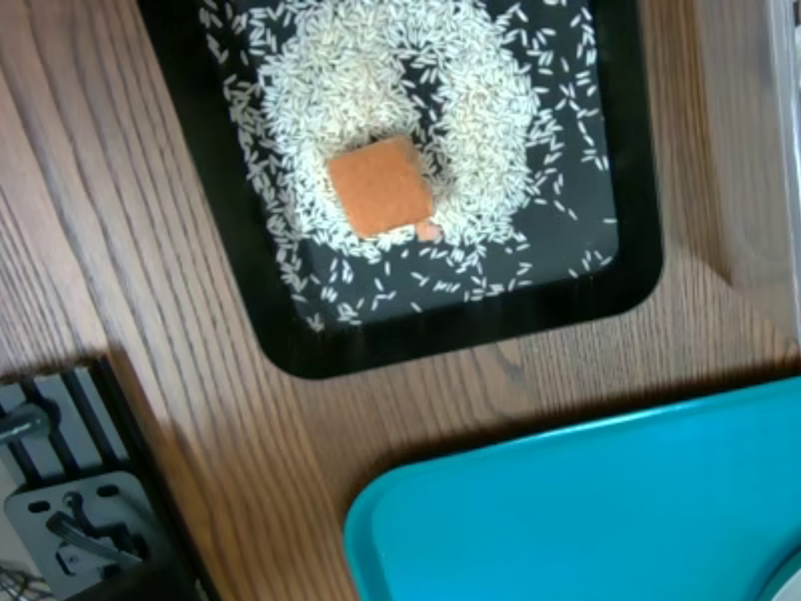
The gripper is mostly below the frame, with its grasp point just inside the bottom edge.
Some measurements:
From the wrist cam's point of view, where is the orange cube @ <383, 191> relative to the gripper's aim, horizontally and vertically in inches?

Left 2.0 in, then up 0.6 in

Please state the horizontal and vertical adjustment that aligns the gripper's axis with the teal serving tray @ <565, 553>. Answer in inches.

Right 1.6 in, then down 8.1 in

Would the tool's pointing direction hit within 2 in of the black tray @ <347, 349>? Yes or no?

No

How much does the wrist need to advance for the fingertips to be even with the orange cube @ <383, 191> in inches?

8.5 in

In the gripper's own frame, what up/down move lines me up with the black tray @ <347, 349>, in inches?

Down 2.6 in

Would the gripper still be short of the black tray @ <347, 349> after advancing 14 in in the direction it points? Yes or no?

No

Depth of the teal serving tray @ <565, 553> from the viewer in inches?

15.5 in

